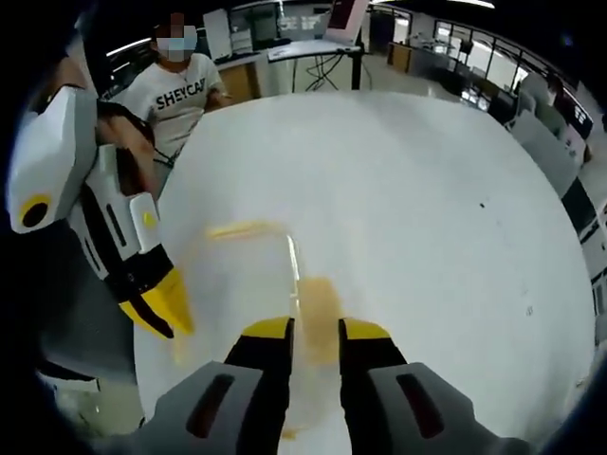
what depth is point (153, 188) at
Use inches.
4.0 in.
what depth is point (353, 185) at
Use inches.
11.3 in.
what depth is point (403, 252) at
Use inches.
8.9 in.
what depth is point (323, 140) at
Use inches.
13.8 in.
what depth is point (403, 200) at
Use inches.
10.5 in.
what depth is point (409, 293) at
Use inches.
7.9 in.
